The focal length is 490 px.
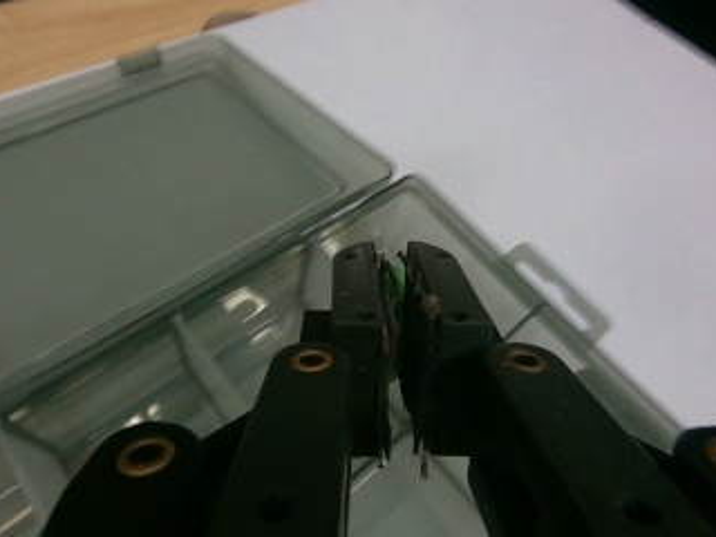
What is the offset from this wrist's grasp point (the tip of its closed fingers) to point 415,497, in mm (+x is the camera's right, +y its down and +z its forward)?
(12, 67, 45)

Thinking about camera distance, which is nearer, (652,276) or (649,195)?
(652,276)

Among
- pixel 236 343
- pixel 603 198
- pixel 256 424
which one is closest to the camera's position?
pixel 256 424

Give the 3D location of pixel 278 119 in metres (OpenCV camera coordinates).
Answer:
(-0.036, -0.067, 0.219)

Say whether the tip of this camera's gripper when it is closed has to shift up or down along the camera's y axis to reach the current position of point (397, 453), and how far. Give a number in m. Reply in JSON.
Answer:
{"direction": "down", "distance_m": 0.055}

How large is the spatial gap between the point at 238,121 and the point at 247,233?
0.064 m

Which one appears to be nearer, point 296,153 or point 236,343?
point 236,343

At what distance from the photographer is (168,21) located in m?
0.291

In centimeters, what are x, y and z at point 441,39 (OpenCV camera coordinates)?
(5.1, -13.9, 29.5)

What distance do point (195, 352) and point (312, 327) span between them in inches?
2.23

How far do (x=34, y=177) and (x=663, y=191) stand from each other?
0.979ft

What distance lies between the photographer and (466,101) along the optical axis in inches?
10.59

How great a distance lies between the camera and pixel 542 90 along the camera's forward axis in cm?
28.7

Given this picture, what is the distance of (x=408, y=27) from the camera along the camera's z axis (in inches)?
11.63

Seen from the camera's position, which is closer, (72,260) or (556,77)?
(72,260)

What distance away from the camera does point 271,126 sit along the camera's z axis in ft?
0.716

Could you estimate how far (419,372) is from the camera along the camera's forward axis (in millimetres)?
85

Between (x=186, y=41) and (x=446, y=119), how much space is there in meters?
0.138

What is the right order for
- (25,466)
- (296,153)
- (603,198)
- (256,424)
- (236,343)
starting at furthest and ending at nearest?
1. (603,198)
2. (296,153)
3. (236,343)
4. (25,466)
5. (256,424)

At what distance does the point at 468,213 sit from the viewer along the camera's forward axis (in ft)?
0.745

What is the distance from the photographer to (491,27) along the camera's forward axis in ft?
1.020

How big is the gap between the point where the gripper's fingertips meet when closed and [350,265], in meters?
0.015

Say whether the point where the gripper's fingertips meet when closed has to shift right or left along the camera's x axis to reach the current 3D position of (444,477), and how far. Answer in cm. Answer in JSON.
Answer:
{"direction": "right", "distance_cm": 2.2}

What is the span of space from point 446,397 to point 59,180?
0.180m

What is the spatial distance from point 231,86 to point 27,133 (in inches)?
3.53

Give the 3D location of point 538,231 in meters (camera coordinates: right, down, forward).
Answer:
(0.084, -0.017, 0.230)

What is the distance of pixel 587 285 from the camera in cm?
21.8
